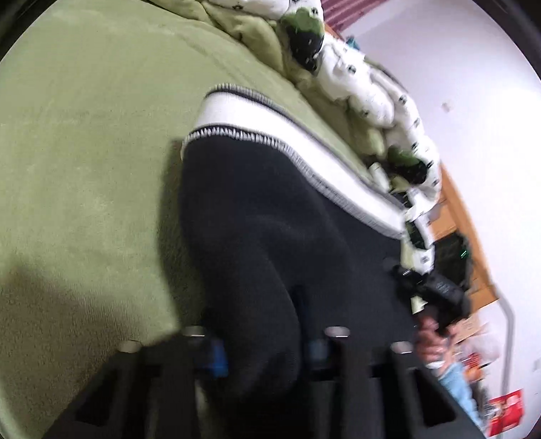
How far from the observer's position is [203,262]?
0.103 metres

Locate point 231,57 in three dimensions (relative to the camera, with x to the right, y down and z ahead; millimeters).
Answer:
(-70, -313, 333)

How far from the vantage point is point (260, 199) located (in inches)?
5.04

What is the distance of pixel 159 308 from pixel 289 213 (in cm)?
9.4

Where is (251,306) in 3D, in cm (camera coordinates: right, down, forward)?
(-0.8, 3.9, 9.4)

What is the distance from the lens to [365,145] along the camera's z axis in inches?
25.07

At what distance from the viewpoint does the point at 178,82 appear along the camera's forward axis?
0.186 m

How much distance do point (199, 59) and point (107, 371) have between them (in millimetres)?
351

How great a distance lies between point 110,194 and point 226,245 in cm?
7.2

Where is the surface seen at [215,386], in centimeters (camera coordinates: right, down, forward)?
(-2.7, 8.1, 8.2)

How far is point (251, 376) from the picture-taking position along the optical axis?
0.260 ft

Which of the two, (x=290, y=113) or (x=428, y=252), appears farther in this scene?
(x=428, y=252)

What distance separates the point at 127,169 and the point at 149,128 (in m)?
0.044

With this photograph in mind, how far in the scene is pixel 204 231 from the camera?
0.348 feet

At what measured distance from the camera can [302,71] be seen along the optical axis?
0.503 metres

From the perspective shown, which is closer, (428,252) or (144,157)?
(144,157)

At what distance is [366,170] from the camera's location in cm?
68.5

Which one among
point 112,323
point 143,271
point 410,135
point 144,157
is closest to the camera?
point 112,323

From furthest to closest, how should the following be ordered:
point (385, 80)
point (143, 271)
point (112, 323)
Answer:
point (385, 80), point (143, 271), point (112, 323)

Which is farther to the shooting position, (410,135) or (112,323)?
(410,135)

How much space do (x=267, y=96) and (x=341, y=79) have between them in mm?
279

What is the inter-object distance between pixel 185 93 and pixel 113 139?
108mm

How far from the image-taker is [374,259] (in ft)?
0.790
